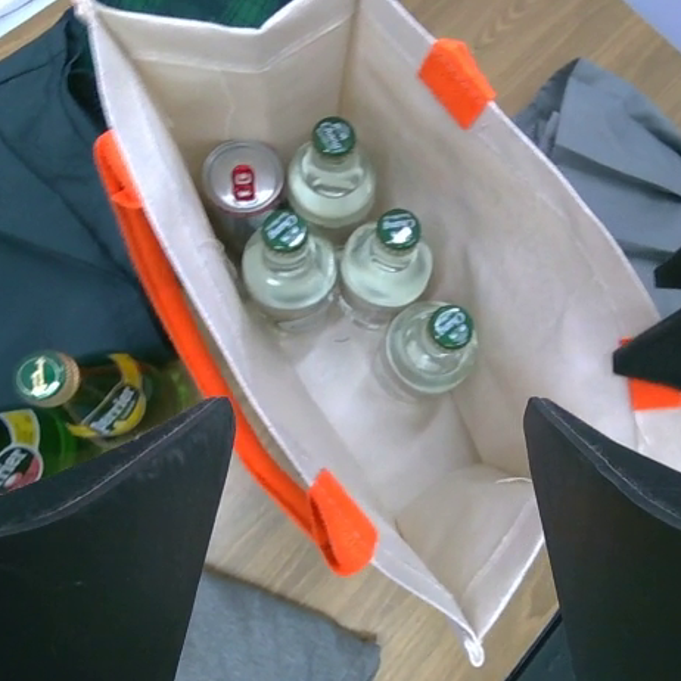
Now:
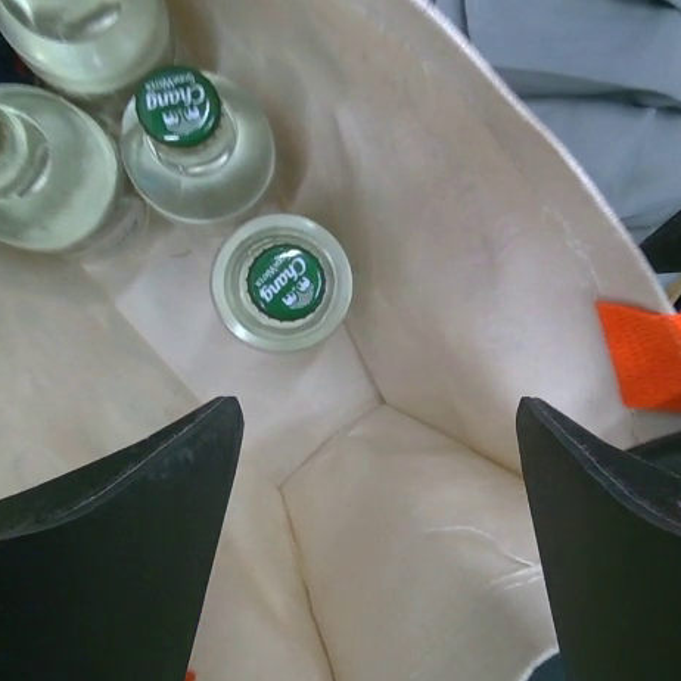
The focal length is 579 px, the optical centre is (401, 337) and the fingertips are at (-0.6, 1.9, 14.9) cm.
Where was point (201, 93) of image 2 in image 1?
[413, 223]
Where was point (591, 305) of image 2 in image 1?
[617, 344]
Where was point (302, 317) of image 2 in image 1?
[458, 348]
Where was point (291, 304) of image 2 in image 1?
[454, 338]
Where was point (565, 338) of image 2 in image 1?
[598, 370]
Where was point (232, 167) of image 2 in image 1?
[411, 269]
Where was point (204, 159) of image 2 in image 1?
[401, 261]
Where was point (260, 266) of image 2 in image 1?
[437, 315]
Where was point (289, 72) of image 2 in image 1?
[440, 224]
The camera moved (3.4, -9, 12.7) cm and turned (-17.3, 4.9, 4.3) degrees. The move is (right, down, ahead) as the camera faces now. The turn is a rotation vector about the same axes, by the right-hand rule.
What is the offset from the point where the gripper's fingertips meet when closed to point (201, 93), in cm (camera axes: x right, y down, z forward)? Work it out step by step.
Same point in image 1: (413, 223)
Lens distortion: small
Without the rotation = (413, 223) rotated by (17.3, -4.9, -4.3) degrees = (345, 24)
Parallax in x = 345 - 201 = 144 px
Pixels from centre = 345 - 401 = -56 px
Depth = (focal length · move right - pixels from centre · move ahead) / parallax = (579 · 3.4 - (-56) · 12.7) / 144 = (1968.6 - (-711.2)) / 144 = 2679.8 / 144 = 18.6 cm
Right of the camera = (x - centre x) · depth / focal length = (201 - 401) · 18.6 / 579 = -6.4 cm
Down from the camera = (y - centre y) · depth / focal length = (93 - 337) · 18.6 / 579 = -7.8 cm
Offset = (right, down, depth) - fingertips = (-6.4, -7.8, 18.6) - (-0.6, 1.9, 14.9) = (-5.8, -9.7, 3.7) cm
Between the fingers? no
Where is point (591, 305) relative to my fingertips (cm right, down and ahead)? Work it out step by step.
Same point in image 1: (617, 344)
Lens distortion: small
Without the rotation = (617, 344) rotated by (17.3, -4.9, -4.3) degrees = (564, 152)
Parallax in y = 152 - 305 = -153 px
Pixels from centre = 152 - 337 = -185 px
Depth = (focal length · move down - pixels from centre · move ahead) / parallax = (579 · (-9) - (-185) · 12.7) / (-153) = (-5211 - (-2349.5)) / (-153) = -2861.5 / (-153) = 18.7 cm
Right of the camera = (x - centre x) · depth / focal length = (591 - 401) · 18.7 / 579 = 6.1 cm
Down from the camera = (y - centre y) · depth / focal length = (305 - 337) · 18.7 / 579 = -1.0 cm
Offset = (right, down, depth) - fingertips = (6.1, -1.0, 18.7) - (-0.6, 1.9, 14.9) = (6.7, -2.9, 3.8) cm
Between the fingers? no
